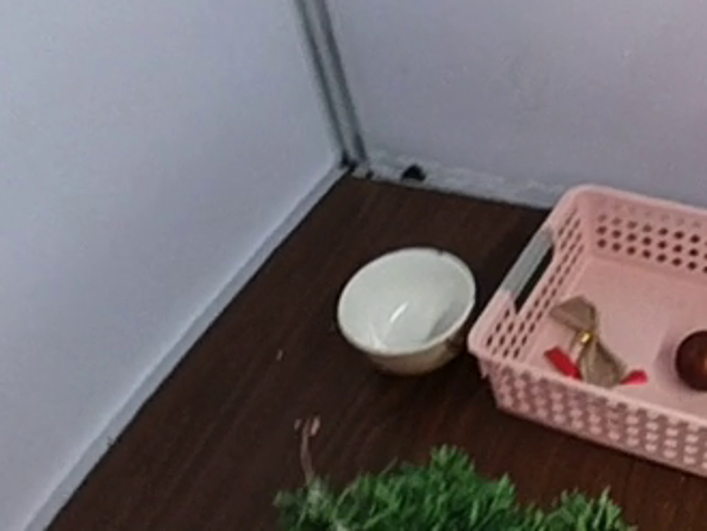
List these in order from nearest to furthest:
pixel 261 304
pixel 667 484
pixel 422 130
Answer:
pixel 667 484 → pixel 261 304 → pixel 422 130

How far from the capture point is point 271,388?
0.66 m

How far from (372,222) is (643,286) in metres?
0.31

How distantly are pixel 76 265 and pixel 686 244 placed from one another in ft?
1.79

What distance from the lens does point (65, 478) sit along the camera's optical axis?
0.64 metres

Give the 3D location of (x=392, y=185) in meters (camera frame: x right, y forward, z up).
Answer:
(0.045, 0.840, 0.092)

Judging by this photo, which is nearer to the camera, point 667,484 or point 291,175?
point 667,484

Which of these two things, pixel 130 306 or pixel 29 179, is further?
pixel 130 306

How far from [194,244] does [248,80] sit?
0.599 feet

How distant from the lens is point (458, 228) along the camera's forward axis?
75.3 centimetres

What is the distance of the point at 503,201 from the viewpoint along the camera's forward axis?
30.27 inches

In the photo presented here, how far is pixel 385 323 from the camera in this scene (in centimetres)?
64.2

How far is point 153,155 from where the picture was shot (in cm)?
68.4

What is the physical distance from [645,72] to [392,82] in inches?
11.95

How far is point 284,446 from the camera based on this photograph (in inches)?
23.88

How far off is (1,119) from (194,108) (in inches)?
8.55

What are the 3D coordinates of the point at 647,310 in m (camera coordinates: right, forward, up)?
(0.257, 0.599, -0.042)

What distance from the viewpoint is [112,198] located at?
2.149 ft

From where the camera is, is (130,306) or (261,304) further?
(261,304)

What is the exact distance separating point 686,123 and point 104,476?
65.0 centimetres

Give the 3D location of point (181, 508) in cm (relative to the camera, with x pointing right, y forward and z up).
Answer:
(-15.0, 58.4, -20.4)

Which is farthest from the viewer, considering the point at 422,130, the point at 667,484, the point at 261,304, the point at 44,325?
the point at 422,130

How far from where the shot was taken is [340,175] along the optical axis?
891mm
